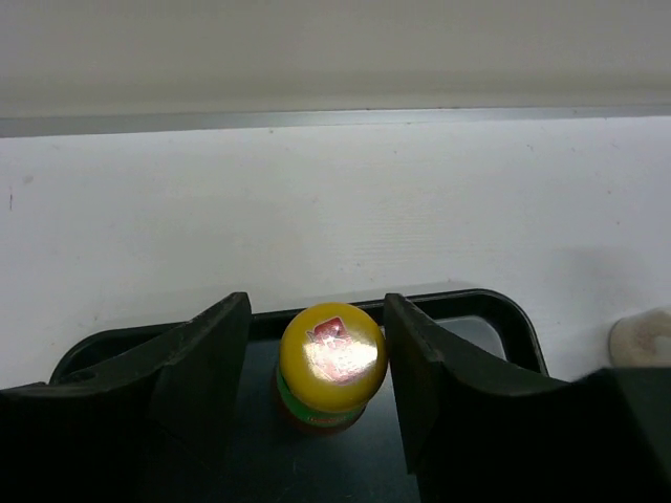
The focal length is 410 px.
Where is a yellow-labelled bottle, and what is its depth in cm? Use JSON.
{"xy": [331, 369], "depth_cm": 12.0}
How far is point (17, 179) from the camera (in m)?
0.35
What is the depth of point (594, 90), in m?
0.41
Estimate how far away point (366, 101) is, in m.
0.41
